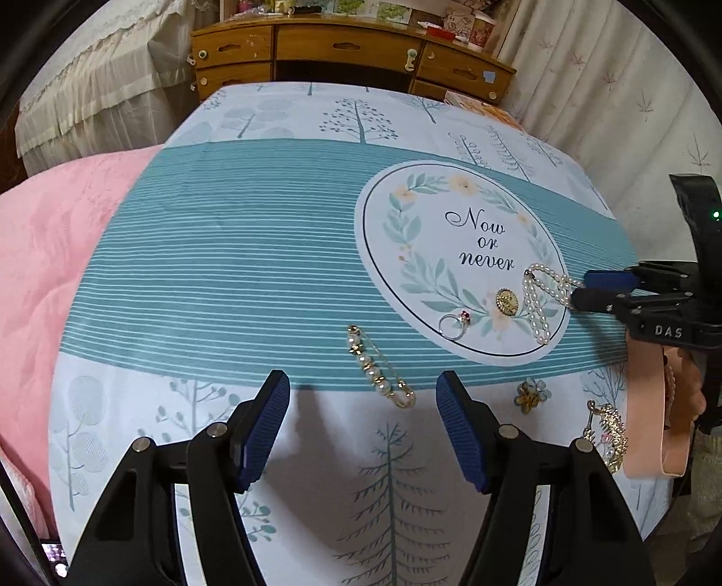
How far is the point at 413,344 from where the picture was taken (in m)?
0.157

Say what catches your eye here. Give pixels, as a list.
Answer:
- wooden desk (342, 49)
- pink tray (645, 405)
- necklace (537, 311)
- gold crown comb (608, 433)

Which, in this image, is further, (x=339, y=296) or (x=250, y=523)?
(x=339, y=296)

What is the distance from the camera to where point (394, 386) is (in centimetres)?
14.5

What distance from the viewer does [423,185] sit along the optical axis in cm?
22.4

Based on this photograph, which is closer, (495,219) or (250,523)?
(250,523)

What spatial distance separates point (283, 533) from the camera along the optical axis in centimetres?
10.1

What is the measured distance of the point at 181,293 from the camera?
149mm

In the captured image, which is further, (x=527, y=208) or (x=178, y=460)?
(x=527, y=208)

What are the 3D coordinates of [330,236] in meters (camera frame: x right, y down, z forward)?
(-0.020, -0.047, 0.183)

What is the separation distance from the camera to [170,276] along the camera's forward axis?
0.502 ft

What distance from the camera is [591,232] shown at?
0.259 m

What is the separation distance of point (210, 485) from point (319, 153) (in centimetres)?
25.3

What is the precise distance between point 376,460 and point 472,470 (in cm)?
6.9

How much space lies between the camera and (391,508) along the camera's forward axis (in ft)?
0.377

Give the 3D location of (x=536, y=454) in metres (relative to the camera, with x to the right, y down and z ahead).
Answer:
(0.052, 0.043, 0.061)

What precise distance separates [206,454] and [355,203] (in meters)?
0.188

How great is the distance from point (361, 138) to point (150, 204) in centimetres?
21.1
